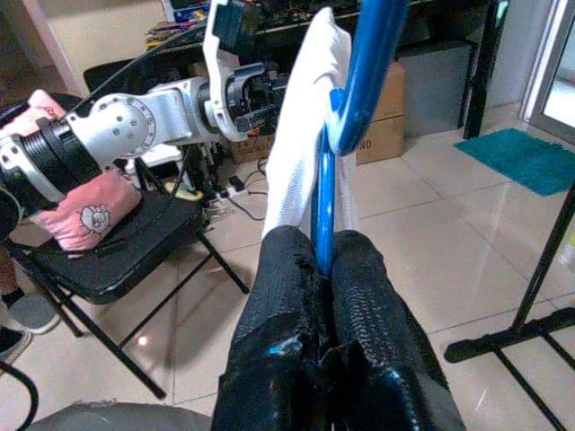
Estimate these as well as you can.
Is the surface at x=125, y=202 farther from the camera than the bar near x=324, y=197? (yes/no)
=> Yes.
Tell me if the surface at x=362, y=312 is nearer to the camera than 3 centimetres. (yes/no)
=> No.
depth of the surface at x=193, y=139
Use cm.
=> 34.6 centimetres.
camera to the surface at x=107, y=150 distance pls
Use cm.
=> 31.8 centimetres.
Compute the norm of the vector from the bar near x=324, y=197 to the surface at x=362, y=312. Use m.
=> 0.038 metres.
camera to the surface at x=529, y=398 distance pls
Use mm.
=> 829 millimetres.
